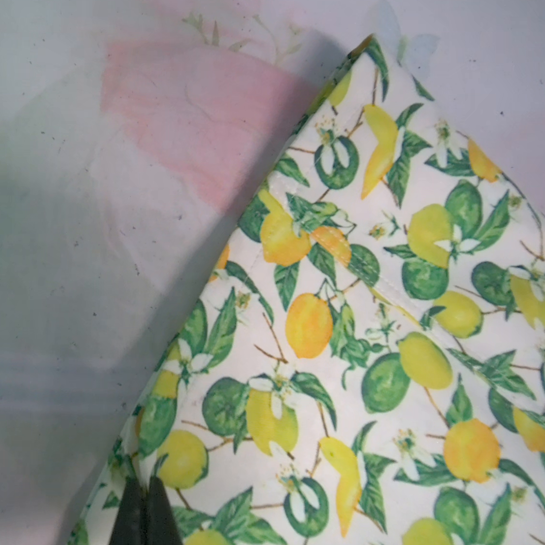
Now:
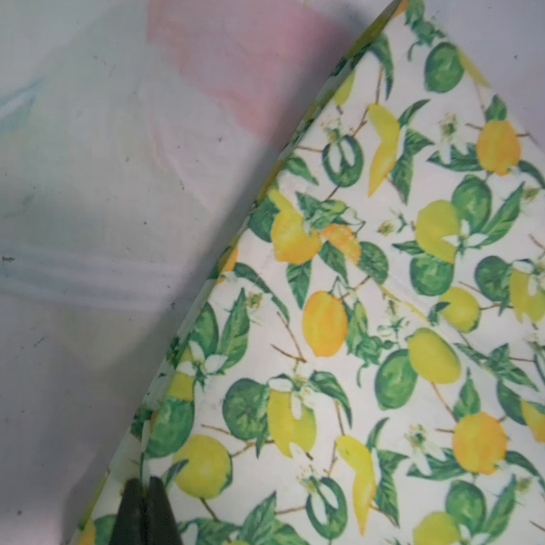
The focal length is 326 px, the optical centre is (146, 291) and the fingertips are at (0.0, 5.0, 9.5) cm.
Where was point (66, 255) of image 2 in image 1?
[4, 355]
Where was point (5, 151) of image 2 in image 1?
out of view
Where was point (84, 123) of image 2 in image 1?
[28, 206]
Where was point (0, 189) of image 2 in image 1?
out of view
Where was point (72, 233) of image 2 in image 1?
[11, 330]
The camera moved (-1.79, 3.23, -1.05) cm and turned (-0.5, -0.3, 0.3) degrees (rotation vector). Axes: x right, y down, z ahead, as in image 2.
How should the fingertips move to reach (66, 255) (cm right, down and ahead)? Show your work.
In image 1: (4, 355)
Lens distortion: small
Without the rotation = (4, 355) rotated by (0.5, 0.3, -0.3) degrees = (7, 353)
Parallax in y = 353 − 255 = 98 px
Pixels from centre = 353 − 291 = 62 px
Depth = (focal length × move down − pixels from centre × move ahead) ÷ parallax = (326 × 3.23 − 62 × (-1.05)) ÷ 98 = (1052.98 − (-65.1)) ÷ 98 = 1118.08 ÷ 98 = 11.4 cm
Right of the camera = (x − centre x) × depth ÷ focal length = (66 − 146) × 11.4 ÷ 326 = -2.8 cm
Down from the camera = (y − centre y) × depth ÷ focal length = (255 − 291) × 11.4 ÷ 326 = -1.3 cm
Offset = (right, down, depth) − fingertips = (-2.8, -1.3, 11.4) − (0.0, 5.0, 9.5) = (-2.8, -6.3, 1.9) cm
Would closing now pinch that exact spot? no
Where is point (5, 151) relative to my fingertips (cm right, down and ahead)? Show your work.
In image 1: out of view, so can't triangulate
Depth ≈ 12.2 cm
Right of the camera ≈ -5.3 cm
Down from the camera ≈ -4.9 cm
Offset = (right, down, depth) − fingertips = (-5.3, -4.9, 12.2) − (0.0, 5.0, 9.5) = (-5.3, -9.9, 2.7) cm
Would closing now pinch that exact spot? no
